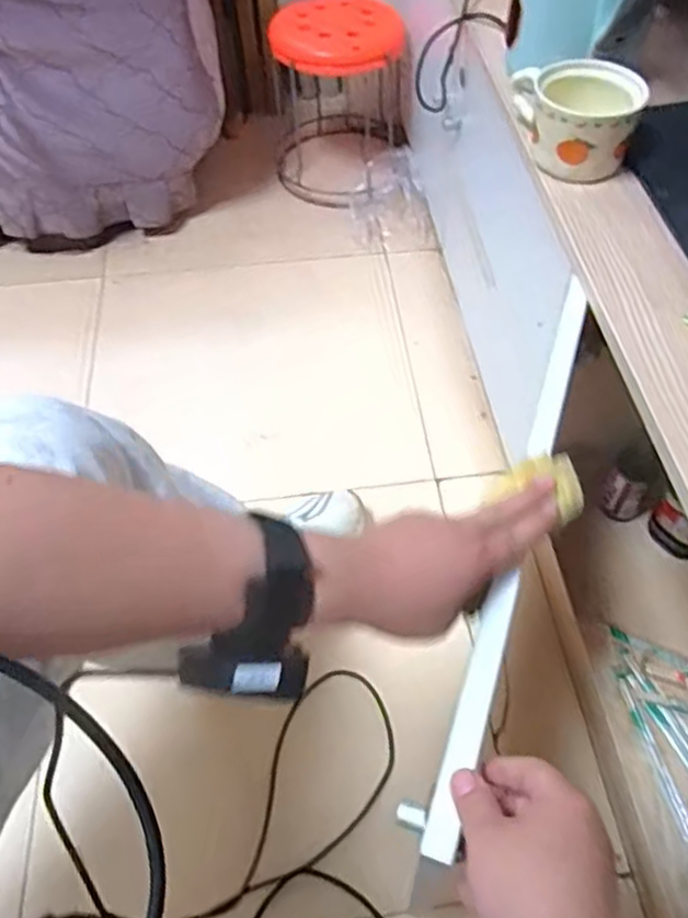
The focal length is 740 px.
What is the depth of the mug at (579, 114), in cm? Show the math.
Opposite edges: (512, 100), (648, 100)
Real size: about 13.5 cm
Size in pixels = 648 - 512 = 136 px
Depth = focal length * real size / size in pixels = 740 * 13.5 / 136 = 73.5 cm
